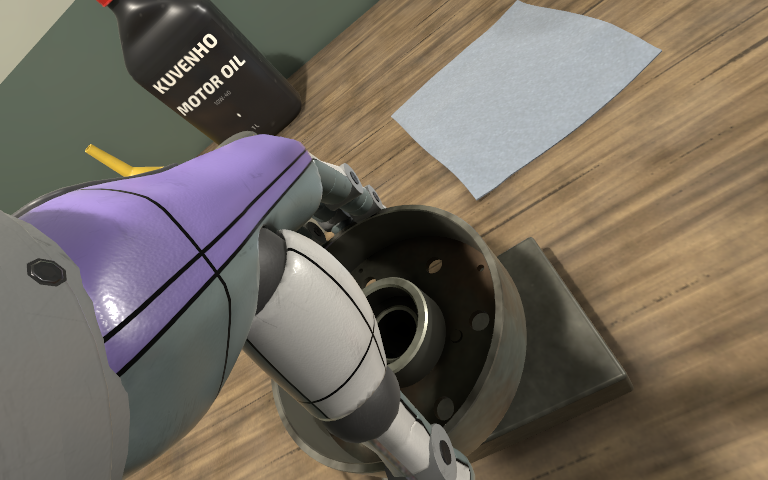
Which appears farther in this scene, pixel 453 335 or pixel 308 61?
pixel 308 61

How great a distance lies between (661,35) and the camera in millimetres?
287

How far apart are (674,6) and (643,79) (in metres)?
0.07

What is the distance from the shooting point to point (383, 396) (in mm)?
105

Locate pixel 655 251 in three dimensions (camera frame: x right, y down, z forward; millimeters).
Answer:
(147, 6, 224)

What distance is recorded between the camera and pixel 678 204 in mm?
229

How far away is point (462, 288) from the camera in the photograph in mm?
188

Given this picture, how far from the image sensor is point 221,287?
0.227 feet

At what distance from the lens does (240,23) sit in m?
0.53

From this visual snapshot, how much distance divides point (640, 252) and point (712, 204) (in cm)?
4.3

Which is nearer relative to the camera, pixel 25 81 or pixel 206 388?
pixel 206 388

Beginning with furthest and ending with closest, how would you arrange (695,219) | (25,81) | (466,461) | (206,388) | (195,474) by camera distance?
(25,81)
(195,474)
(695,219)
(466,461)
(206,388)

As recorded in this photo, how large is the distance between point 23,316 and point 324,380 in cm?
6.2

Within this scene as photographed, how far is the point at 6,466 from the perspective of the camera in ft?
0.12

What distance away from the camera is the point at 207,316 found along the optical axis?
65mm

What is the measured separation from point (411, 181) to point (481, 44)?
0.500 ft

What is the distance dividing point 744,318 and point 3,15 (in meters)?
0.72

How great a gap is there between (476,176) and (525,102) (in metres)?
0.07

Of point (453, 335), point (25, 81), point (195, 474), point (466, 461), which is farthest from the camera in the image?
point (25, 81)

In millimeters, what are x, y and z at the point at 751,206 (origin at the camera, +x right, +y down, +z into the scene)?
(186, -17, 210)

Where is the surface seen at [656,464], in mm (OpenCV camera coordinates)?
(121, 99, 184)

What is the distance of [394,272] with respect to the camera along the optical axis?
0.706 feet
